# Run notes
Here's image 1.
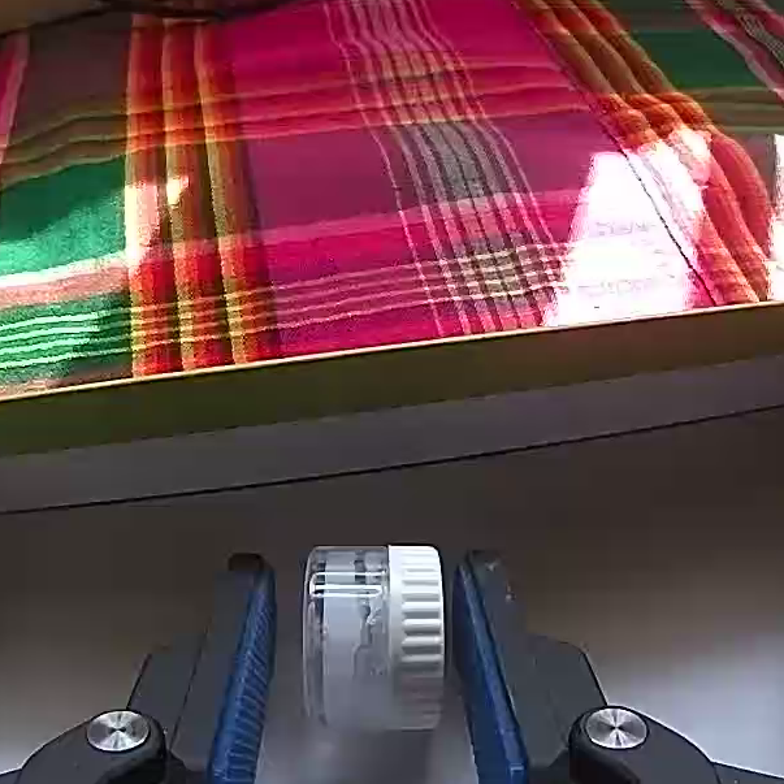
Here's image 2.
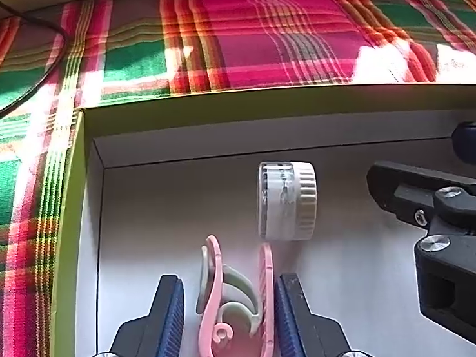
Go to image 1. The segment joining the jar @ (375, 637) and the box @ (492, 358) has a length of 1.8 inches.
